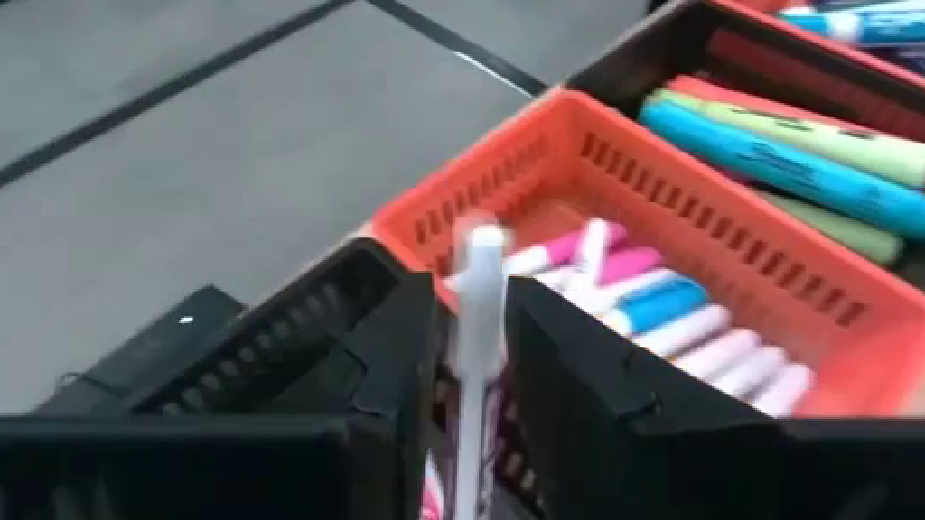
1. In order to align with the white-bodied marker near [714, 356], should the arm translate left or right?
From what I can see, right.
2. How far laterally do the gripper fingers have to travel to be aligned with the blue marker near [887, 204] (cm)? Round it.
Maybe 17 cm right.
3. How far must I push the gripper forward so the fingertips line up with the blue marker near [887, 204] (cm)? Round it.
It's 12 cm.
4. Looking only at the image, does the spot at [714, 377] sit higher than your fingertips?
No.
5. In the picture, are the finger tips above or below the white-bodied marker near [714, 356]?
In the picture, the finger tips are above the white-bodied marker near [714, 356].
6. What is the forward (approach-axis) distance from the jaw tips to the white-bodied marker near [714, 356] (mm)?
88 mm along the approach axis.
